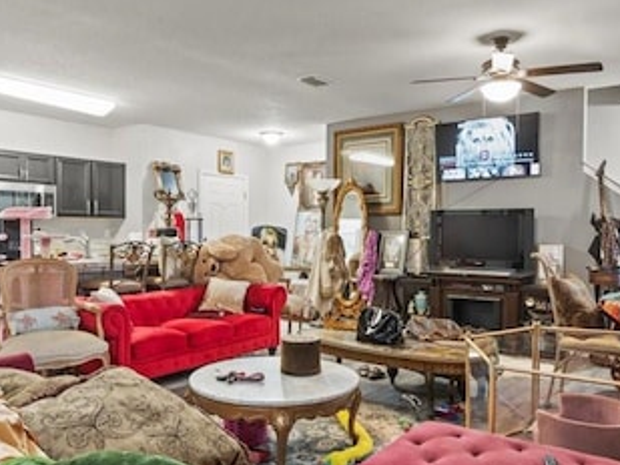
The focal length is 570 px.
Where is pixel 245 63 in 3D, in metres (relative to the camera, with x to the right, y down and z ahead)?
(-0.52, -1.38, 4.59)

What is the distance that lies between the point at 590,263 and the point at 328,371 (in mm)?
3586

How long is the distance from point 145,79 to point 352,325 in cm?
286

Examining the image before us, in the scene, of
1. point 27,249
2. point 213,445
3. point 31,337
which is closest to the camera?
point 213,445

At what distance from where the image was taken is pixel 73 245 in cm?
677

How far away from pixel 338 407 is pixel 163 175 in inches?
222

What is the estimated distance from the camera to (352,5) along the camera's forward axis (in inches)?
132

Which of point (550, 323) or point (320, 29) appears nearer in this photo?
point (320, 29)

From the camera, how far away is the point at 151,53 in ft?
14.2

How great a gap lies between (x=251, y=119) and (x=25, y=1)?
384 cm

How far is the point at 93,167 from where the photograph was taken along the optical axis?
7.04 m

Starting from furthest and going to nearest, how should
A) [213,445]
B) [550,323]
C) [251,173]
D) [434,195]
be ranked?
[251,173]
[434,195]
[550,323]
[213,445]

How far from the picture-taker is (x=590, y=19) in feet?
11.6

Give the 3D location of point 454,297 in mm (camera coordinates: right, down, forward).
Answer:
(1501, 672, 5878)

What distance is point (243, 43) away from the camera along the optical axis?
4077mm

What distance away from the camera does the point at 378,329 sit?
3.57 metres

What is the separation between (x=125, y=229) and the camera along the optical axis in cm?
750

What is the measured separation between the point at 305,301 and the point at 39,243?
2.32 metres

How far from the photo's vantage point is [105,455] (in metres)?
0.67

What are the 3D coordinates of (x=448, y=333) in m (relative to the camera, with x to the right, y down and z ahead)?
(0.91, 0.67, 3.74)

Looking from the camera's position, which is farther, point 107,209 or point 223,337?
point 107,209

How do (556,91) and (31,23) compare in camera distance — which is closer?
(31,23)

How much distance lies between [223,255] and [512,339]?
2948 mm
